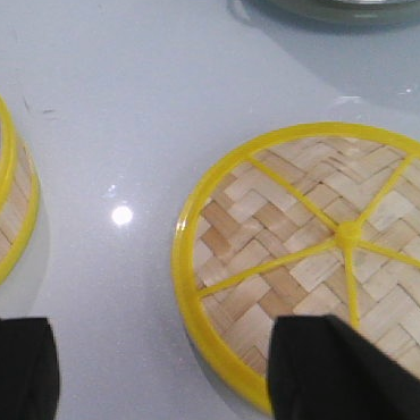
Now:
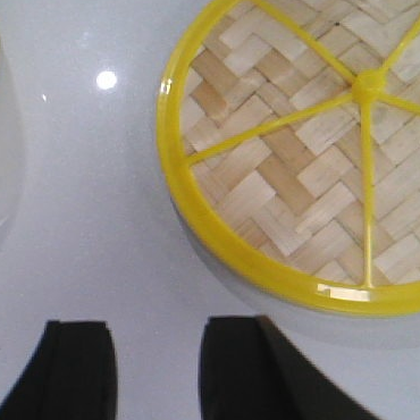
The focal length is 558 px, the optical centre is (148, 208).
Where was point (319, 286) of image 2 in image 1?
hidden
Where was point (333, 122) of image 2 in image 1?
[321, 263]
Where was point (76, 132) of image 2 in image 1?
[102, 268]
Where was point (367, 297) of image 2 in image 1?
out of view
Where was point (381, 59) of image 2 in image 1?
[359, 212]
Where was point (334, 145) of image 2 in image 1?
[323, 283]
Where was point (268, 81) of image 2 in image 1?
[265, 228]
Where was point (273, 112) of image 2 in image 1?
[270, 254]
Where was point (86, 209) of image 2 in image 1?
[109, 336]
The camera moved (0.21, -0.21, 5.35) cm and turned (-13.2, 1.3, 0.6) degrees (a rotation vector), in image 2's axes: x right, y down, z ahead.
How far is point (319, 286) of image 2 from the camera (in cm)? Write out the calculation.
Match in image 1: hidden, so can't triangulate
Depth by eye ≈ 28.3 cm
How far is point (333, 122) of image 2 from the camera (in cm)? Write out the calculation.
Match in image 1: (321, 263)
Lens distortion: small
With the camera's turn undone = (321, 263) rotated by (13.2, -1.3, -0.6) degrees = (308, 132)
Shift in x = 308 - 333 = -25 px
Pixels from centre = 308 - 148 = 160 px
Depth = (focal length × move right - pixels from centre × move ahead) / shift = (558 × 0.21 - 160 × 5.35) / (-25) = (117.18 - 856) / (-25) = -738.82 / (-25) = 29.6 cm
